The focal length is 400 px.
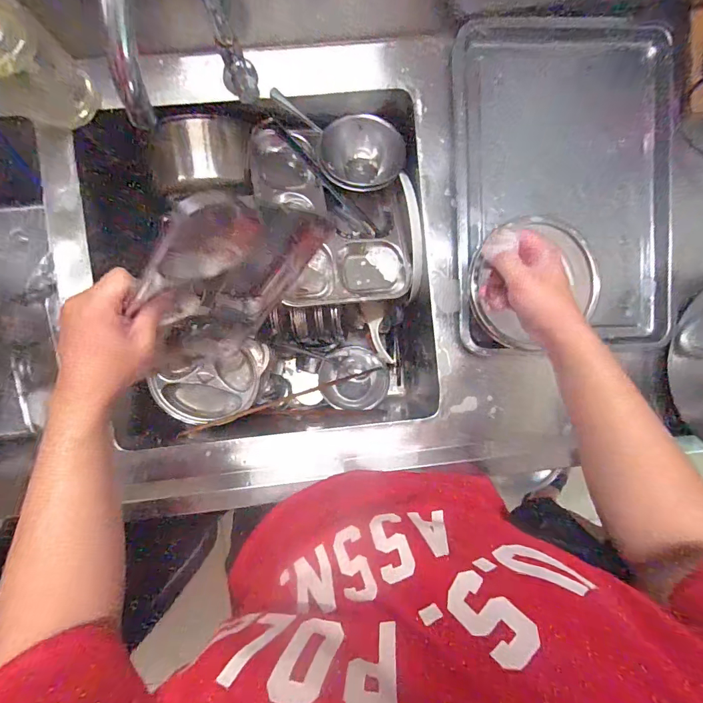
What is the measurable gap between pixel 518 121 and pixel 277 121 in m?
0.367

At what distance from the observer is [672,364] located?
0.604 meters

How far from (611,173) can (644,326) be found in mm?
234

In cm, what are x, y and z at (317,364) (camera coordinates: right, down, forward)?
(-6.9, 3.1, 82.2)

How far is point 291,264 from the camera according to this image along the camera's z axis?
547 millimetres

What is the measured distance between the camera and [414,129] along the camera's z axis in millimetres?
624

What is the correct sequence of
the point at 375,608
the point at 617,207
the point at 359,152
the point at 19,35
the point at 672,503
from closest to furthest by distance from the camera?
the point at 375,608 → the point at 672,503 → the point at 19,35 → the point at 617,207 → the point at 359,152

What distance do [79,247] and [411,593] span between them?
2.167ft

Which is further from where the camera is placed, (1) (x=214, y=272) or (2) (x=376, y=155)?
(2) (x=376, y=155)

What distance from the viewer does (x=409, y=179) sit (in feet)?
2.118

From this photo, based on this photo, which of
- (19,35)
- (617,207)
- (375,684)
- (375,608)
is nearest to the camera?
(375,684)

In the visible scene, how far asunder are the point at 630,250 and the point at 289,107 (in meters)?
0.551

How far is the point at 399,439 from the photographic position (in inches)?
24.54

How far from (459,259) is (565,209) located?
181 mm

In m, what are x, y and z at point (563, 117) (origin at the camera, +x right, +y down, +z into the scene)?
(0.319, -0.348, 0.617)

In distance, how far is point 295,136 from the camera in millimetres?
662

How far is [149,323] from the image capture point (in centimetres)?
41.3

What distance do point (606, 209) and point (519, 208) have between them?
126 mm

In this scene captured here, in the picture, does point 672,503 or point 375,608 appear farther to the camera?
point 672,503

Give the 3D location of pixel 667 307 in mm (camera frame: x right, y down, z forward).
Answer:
(473, -63, 594)

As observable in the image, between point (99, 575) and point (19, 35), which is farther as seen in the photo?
point (19, 35)

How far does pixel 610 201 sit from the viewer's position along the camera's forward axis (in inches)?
23.72

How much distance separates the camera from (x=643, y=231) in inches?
23.50
